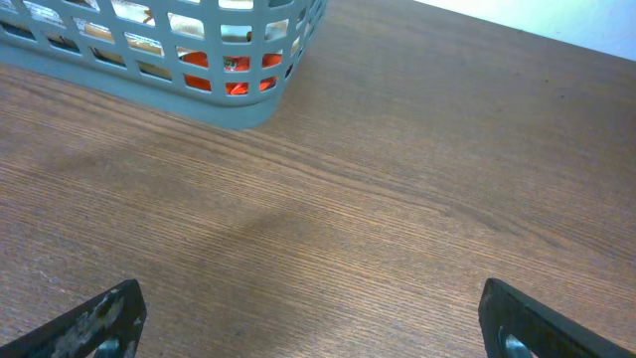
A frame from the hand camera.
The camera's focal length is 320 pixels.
The gap between the jaw tips and the basket at (200,60) is about 20 cm.
